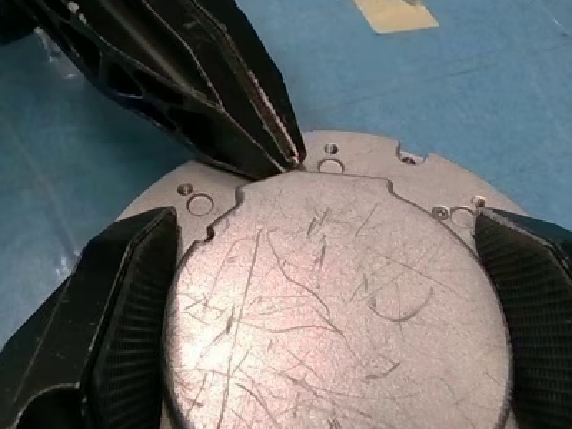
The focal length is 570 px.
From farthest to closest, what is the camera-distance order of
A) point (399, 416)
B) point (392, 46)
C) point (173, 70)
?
1. point (392, 46)
2. point (173, 70)
3. point (399, 416)

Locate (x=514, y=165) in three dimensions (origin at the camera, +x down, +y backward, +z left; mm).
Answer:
(-14, -164, -65)

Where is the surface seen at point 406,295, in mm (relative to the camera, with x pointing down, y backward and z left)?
(12, -89, -19)

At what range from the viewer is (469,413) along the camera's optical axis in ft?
0.261

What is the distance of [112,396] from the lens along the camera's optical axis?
0.218 feet

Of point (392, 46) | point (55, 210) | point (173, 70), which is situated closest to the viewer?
point (173, 70)

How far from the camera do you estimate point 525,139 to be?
16.8 cm

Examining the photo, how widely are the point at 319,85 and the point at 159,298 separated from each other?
105mm

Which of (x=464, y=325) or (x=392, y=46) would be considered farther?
(x=392, y=46)

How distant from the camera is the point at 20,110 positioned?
16.0 centimetres

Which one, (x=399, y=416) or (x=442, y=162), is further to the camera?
(x=442, y=162)

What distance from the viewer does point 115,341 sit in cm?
6.8

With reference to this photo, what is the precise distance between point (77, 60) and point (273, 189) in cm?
5.0

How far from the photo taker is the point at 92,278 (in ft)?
0.241

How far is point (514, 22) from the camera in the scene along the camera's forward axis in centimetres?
19.2

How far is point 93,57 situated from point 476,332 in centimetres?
8.4

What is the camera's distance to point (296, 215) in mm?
98

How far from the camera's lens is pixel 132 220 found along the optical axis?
9.0 cm

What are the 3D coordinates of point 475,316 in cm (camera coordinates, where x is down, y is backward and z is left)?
(1.5, -8.7, -2.8)

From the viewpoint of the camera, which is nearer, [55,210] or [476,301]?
[476,301]

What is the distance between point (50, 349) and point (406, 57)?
148mm

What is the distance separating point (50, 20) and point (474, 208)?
0.091 m

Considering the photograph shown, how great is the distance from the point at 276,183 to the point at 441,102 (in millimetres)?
90
